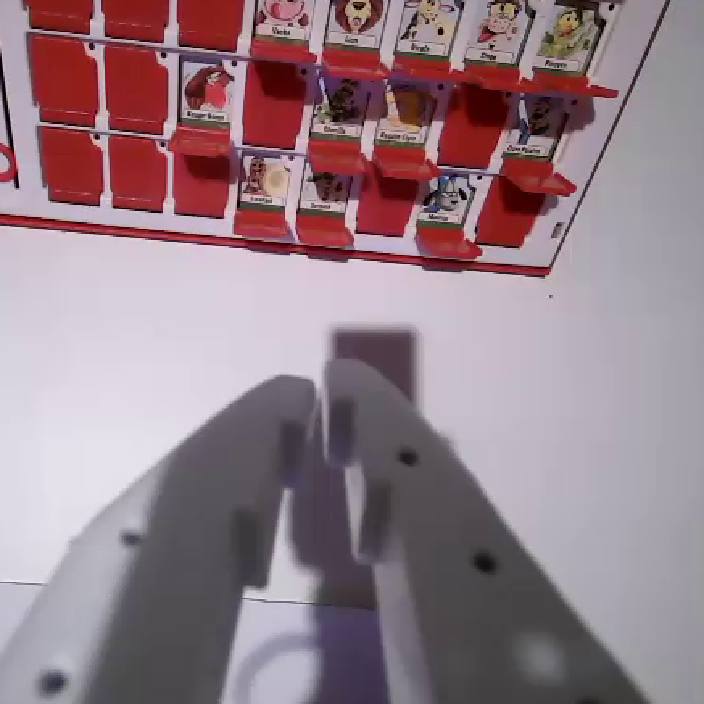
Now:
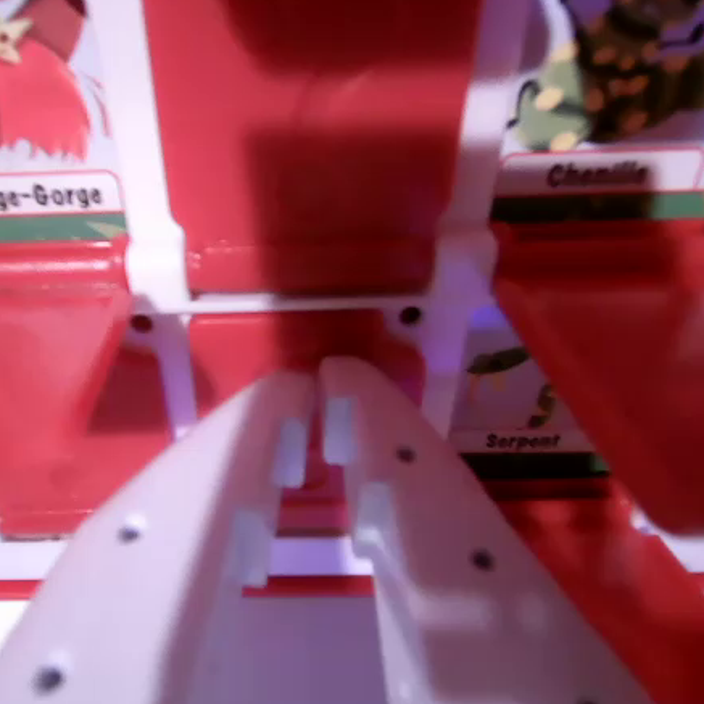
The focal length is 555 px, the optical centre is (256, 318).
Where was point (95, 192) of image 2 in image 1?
[222, 117]
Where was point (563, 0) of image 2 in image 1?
[323, 91]
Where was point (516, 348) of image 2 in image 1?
[318, 174]
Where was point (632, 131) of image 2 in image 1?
[339, 120]
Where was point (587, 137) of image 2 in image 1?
[330, 120]
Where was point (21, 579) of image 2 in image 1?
[174, 231]
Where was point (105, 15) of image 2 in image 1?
[236, 81]
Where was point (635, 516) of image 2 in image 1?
[344, 224]
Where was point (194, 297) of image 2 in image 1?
[242, 144]
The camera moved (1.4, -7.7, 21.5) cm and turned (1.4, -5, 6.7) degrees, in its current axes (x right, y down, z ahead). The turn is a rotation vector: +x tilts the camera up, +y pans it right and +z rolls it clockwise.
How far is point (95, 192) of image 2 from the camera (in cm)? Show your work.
In image 1: (222, 117)
Lens distortion: small
With the camera's turn undone = (222, 117) rotated by (-1.4, 5, -6.7) degrees = (248, 135)
Parallax in x = 248 - 95 = 153 px
Pixels from centre = 248 - 256 = -8 px
Depth = (focal length * move right - pixels from centre * move ahead) / parallax = (555 * 1.4 - (-8) * 21.5) / 153 = (777 - (-172)) / 153 = 949 / 153 = 6.2 cm
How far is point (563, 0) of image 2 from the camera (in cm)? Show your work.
In image 1: (323, 91)
Lens distortion: small
With the camera's turn undone = (323, 91) rotated by (-1.4, 5, -6.7) degrees = (345, 95)
Parallax in x = 345 - 563 = -218 px
Pixels from centre = 345 - 256 = 89 px
Depth = (focal length * move right - pixels from centre * move ahead) / parallax = (555 * 1.4 - 89 * 21.5) / (-218) = (777 - 1913.5) / (-218) = -1136.5 / (-218) = 5.2 cm
